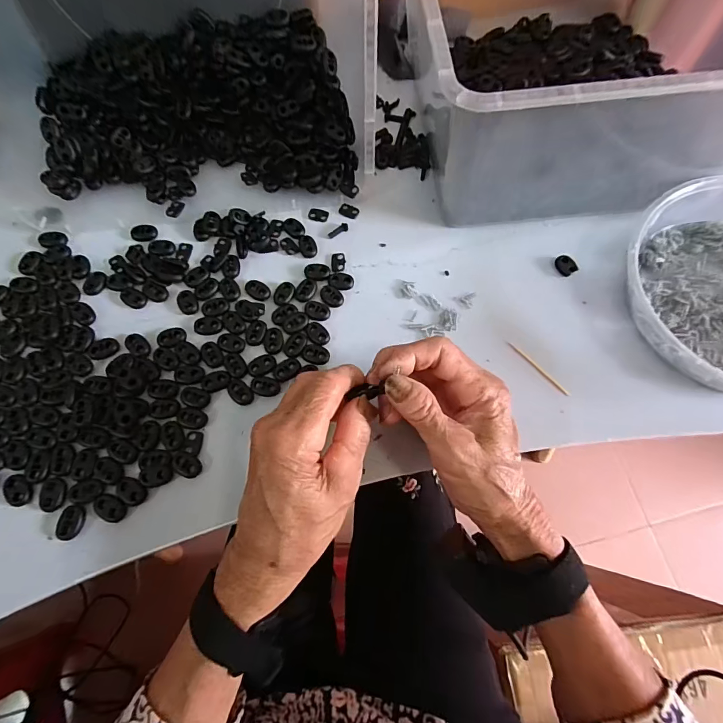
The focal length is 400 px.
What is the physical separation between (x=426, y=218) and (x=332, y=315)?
131mm

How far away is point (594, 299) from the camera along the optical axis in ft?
1.10

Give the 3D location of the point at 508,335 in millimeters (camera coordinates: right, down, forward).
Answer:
(121, -21, 329)

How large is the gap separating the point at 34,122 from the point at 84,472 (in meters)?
0.30

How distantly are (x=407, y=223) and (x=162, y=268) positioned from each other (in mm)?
216

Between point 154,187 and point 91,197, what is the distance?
0.208ft

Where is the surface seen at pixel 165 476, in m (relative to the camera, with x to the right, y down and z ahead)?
(-0.138, 0.081, 0.282)

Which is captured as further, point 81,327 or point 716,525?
point 716,525

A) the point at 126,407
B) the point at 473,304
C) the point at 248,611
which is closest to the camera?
the point at 248,611

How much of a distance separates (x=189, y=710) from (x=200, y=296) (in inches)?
10.61

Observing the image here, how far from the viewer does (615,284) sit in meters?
0.33

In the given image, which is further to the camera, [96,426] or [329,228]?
[329,228]

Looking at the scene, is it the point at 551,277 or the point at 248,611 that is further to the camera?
the point at 551,277

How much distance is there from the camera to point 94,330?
31.7 cm

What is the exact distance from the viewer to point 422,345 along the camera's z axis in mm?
242

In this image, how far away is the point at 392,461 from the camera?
11.48 inches

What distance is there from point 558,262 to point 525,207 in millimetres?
55

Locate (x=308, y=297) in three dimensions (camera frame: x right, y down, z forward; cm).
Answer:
(-4.4, -5.3, 33.3)

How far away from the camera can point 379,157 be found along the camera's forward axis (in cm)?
38.5

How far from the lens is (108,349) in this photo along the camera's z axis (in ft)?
1.02

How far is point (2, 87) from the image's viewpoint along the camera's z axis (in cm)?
31.9

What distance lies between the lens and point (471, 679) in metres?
0.36

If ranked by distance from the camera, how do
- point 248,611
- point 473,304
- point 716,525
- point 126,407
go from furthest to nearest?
1. point 716,525
2. point 473,304
3. point 126,407
4. point 248,611
